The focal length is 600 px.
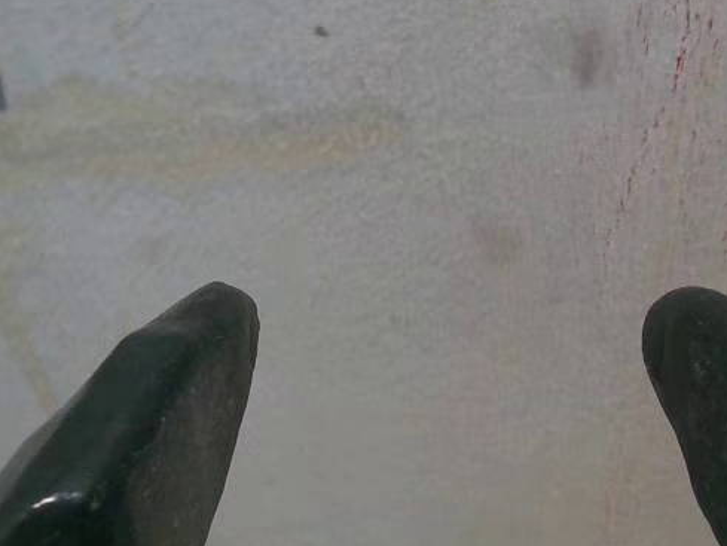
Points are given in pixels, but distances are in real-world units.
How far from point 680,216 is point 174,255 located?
0.534ft

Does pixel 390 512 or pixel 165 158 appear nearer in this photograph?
pixel 165 158

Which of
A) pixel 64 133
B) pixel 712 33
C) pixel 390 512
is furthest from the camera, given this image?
pixel 390 512

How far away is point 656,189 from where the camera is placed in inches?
6.95

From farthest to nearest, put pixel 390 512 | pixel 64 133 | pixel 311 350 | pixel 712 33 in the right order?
pixel 390 512
pixel 311 350
pixel 64 133
pixel 712 33

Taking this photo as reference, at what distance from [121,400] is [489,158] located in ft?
0.45

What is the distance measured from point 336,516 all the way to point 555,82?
19.7cm

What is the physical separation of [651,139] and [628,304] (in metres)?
0.06

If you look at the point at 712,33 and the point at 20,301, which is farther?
the point at 20,301

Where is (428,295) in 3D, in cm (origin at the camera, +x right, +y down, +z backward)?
(2.2, 0.7, -20.2)

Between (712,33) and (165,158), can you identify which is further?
(165,158)

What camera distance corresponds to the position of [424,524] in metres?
0.26

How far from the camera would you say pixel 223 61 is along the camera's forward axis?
0.17m

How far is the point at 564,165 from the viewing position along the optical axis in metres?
0.18

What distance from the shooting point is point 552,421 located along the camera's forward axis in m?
0.22

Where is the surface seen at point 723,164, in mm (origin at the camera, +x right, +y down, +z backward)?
(107, -32, -171)

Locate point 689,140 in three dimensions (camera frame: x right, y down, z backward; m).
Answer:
(0.095, -0.039, -0.169)

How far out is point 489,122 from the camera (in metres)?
0.17

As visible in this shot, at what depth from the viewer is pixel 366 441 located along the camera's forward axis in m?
0.24

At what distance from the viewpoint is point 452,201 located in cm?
18.5

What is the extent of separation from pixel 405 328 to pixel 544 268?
5.2 cm

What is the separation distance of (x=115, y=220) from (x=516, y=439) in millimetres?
165

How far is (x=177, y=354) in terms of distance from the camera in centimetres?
7.4
